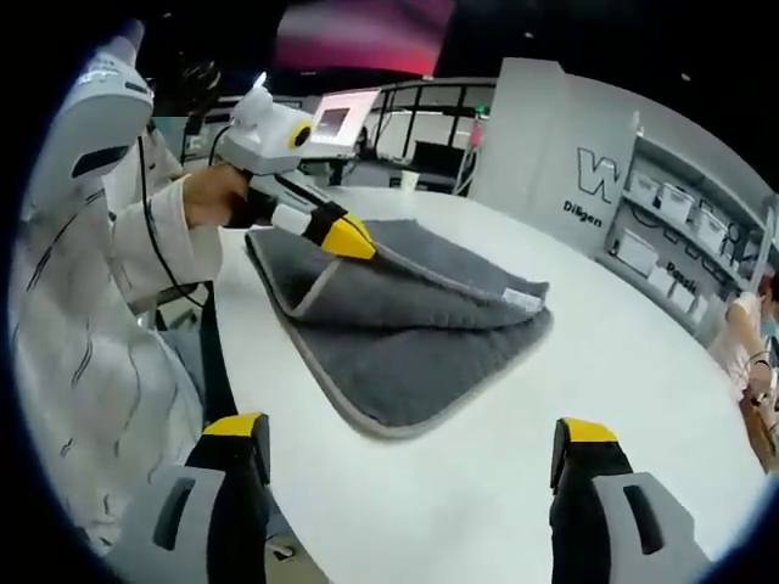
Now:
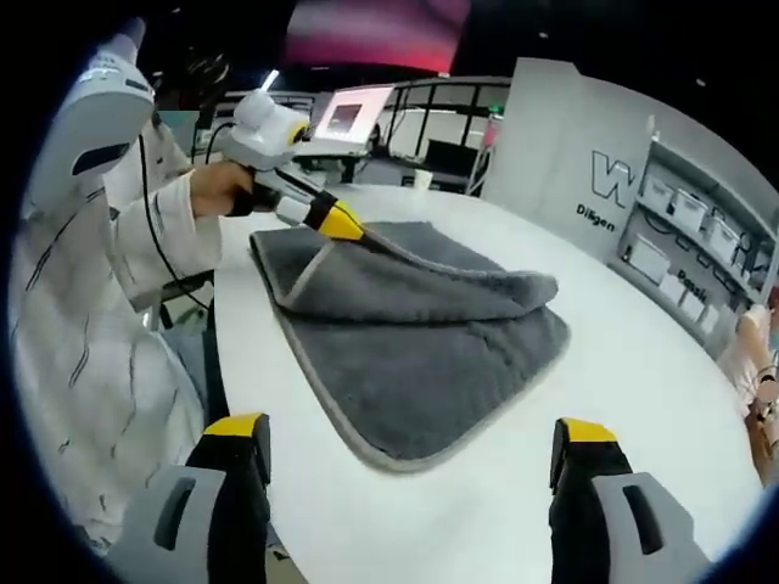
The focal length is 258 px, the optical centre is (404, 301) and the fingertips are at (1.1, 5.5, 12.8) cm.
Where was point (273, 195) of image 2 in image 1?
[270, 202]
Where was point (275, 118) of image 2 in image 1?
[275, 116]
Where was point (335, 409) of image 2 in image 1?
[342, 404]
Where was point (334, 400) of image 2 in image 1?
[341, 396]
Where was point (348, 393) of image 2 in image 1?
[357, 393]
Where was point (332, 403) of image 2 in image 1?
[340, 398]
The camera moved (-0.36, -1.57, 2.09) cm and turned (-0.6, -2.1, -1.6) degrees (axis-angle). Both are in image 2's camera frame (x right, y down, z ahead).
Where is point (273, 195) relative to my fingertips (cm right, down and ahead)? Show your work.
Match in image 1: (270, 202)
Lens distortion: too large to triangulate
Depth ≈ 21.6 cm
Right of the camera ≈ -13.0 cm
Down from the camera ≈ -10.6 cm
Offset = (right, down, depth) - fingertips = (-13.0, -10.6, 21.6) - (1.1, 5.5, 12.8) = (-14.1, -16.1, 8.8) cm
Between the fingers? no
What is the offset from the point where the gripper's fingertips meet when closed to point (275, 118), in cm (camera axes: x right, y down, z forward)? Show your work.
Match in image 1: (275, 116)
Lens distortion: too large to triangulate
Depth ≈ 17.3 cm
Right of the camera ≈ -12.1 cm
Down from the camera ≈ -17.2 cm
Offset = (right, down, depth) - fingertips = (-12.1, -17.2, 17.3) - (1.1, 5.5, 12.8) = (-13.2, -22.7, 4.5) cm
Between the fingers? no
